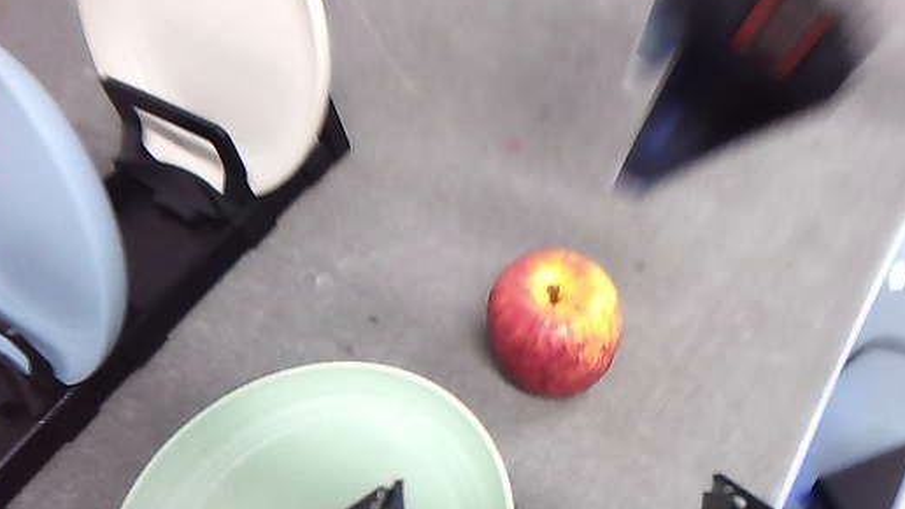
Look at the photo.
From the end effector fingertips to the green plate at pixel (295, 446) it is 33.7 cm.
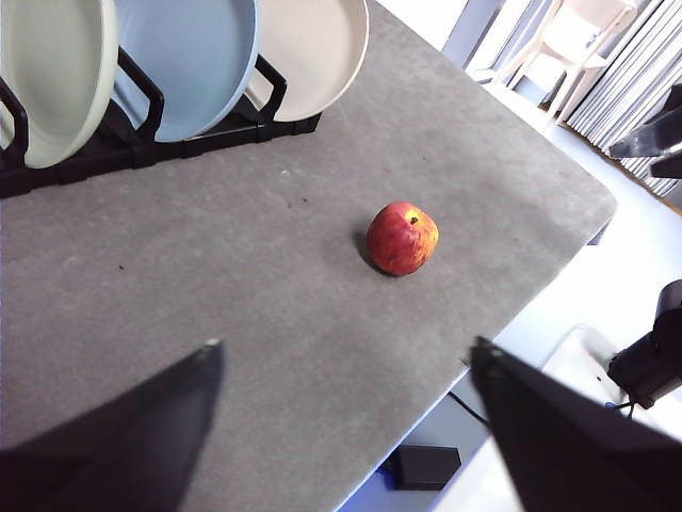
From the end effector fingertips to the apple it is 36.0 cm.
